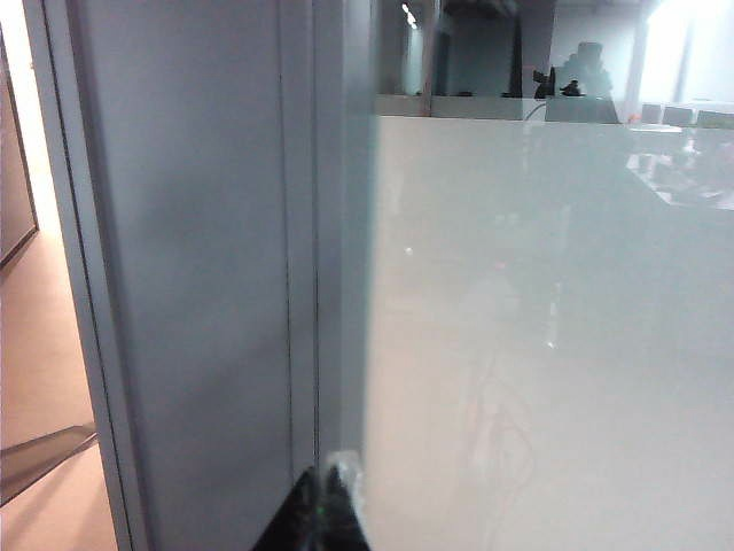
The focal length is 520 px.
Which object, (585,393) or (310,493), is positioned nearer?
(310,493)

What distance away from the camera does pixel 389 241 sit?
47.3 cm

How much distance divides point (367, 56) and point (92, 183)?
0.959 feet

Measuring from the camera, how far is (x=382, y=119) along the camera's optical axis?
44.8 centimetres

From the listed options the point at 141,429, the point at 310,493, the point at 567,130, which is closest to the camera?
the point at 310,493

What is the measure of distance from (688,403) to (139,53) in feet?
1.770

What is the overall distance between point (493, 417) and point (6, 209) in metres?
3.986

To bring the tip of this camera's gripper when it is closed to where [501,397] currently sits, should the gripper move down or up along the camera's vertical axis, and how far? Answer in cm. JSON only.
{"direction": "down", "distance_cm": 7.4}

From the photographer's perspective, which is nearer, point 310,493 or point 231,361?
point 310,493

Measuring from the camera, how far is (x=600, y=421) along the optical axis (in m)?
0.444

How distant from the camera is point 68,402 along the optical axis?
2.077m

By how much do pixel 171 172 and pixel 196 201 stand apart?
3.4cm

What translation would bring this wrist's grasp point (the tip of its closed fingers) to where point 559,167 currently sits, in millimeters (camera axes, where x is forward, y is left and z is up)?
(312, -154, 120)

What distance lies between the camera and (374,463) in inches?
21.33

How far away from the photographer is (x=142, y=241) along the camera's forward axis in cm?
51.4

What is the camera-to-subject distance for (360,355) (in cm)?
50.2

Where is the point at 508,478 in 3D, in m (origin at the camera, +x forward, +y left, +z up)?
(0.488, -0.126, -0.190)

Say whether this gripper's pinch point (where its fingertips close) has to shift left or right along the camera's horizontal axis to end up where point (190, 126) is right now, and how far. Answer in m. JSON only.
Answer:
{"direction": "left", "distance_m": 0.151}

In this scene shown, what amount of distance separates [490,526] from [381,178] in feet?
1.149

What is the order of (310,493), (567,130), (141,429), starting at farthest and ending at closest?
(141,429) → (567,130) → (310,493)

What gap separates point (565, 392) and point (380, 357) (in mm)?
170

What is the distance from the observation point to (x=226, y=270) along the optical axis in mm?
496

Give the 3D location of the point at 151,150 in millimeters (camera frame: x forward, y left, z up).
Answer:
(479, 203, 112)

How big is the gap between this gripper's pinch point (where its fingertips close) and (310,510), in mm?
12

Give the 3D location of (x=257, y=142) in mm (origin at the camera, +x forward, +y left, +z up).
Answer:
(444, 99, 111)

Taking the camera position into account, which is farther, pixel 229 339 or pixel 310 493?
pixel 229 339

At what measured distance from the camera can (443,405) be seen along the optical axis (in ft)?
1.625
